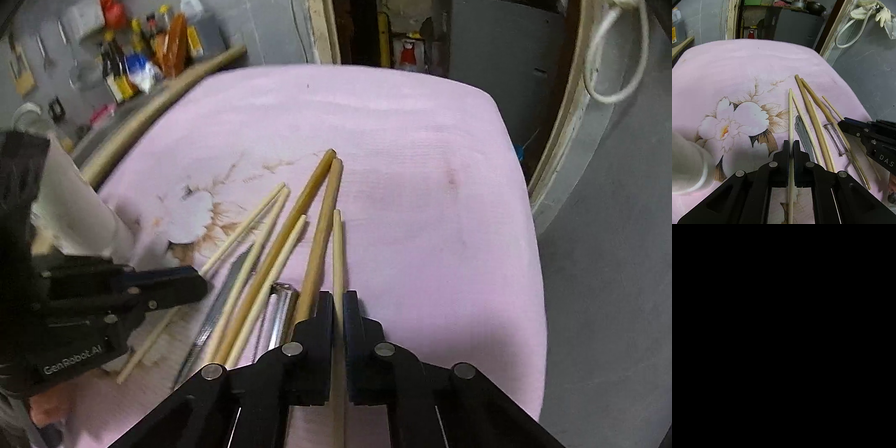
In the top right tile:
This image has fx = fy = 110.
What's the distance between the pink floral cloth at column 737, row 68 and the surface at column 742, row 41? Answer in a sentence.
The distance of the pink floral cloth at column 737, row 68 from the surface at column 742, row 41 is about 5.5 in.
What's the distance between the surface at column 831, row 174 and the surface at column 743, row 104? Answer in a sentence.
The distance of the surface at column 831, row 174 from the surface at column 743, row 104 is about 5.2 in.
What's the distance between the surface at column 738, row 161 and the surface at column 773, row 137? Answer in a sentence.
The distance of the surface at column 738, row 161 from the surface at column 773, row 137 is about 2.0 in.
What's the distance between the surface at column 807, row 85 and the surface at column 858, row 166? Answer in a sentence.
The distance of the surface at column 807, row 85 from the surface at column 858, row 166 is about 6.4 in.
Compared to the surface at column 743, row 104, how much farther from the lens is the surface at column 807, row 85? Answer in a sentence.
Subtracting the depth of the surface at column 743, row 104 from that of the surface at column 807, row 85 gives 1.8 in.
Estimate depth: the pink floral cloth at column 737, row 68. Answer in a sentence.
The pink floral cloth at column 737, row 68 appears at a camera distance of 7.0 in.
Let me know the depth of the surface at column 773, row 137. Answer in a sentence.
The range from the camera to the surface at column 773, row 137 is 5.0 in.
